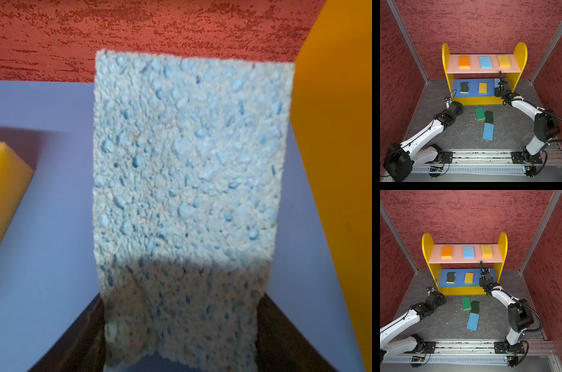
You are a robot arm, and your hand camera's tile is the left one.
<question>What's the left/right, up/down, in/out move that gets the jaws onto the light blue sponge at [190, 161]?</question>
<answer>Right: 1 cm, up: 6 cm and forward: 1 cm</answer>
